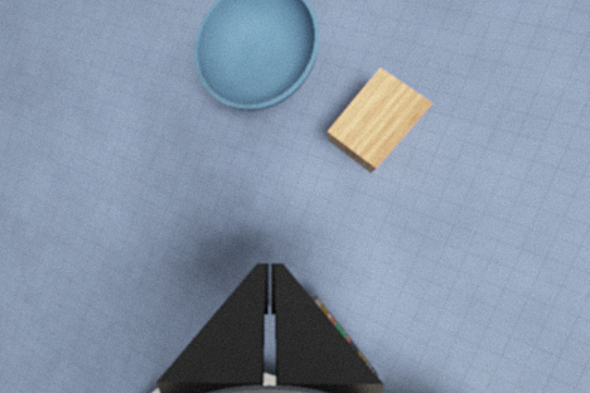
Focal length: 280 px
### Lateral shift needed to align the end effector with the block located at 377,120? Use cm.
6.7 cm to the right

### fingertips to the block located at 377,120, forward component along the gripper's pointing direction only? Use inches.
3.0 in

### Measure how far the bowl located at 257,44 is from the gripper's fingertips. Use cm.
17.6 cm

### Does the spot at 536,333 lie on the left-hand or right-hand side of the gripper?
right

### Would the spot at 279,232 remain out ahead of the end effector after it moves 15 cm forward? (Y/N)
N

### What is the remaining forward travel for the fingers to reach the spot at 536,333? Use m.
0.011 m

